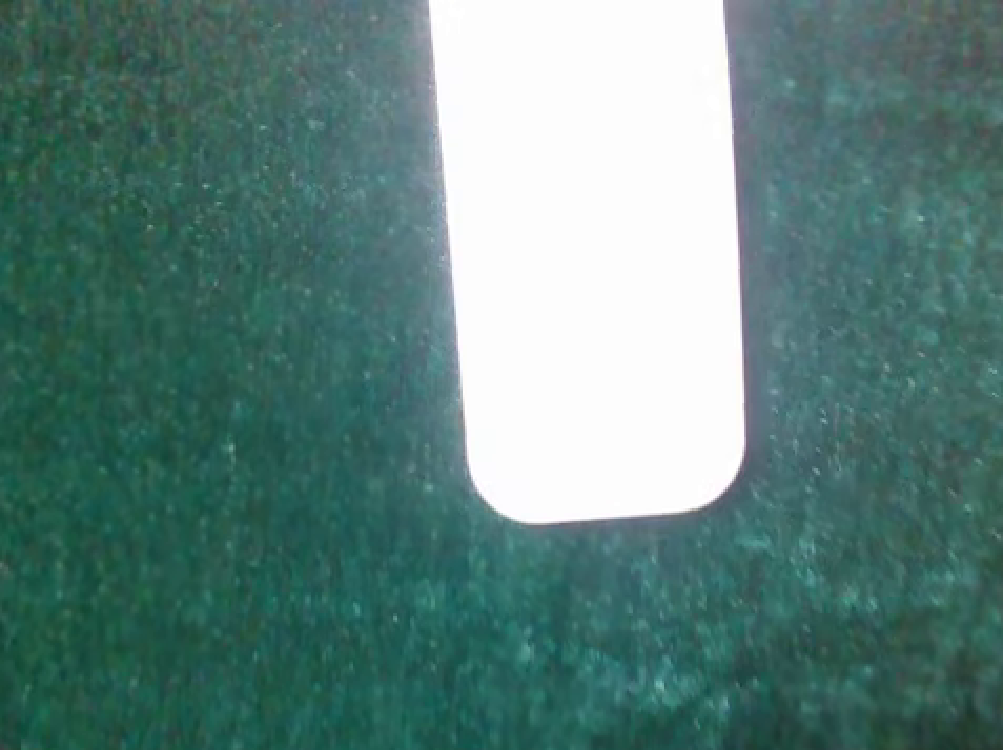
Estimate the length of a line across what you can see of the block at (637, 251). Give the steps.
Real size ~ 6.7 cm
Edges: (451, 265), (738, 244)
Size in pixels = sqrt((738 - 451)**2 + (265 - 244)**2) = 288 px
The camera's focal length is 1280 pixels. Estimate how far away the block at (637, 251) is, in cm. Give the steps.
Depth = focal length * real size / size in pixels = 1280 * 6.7 / 288 = 29.8 cm
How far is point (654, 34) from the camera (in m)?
0.295
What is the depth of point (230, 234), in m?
0.303
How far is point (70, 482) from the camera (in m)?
0.307
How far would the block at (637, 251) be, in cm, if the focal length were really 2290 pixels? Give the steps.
Depth = focal length * real size / size in pixels = 2290 * 6.7 / 288 = 53.3 cm
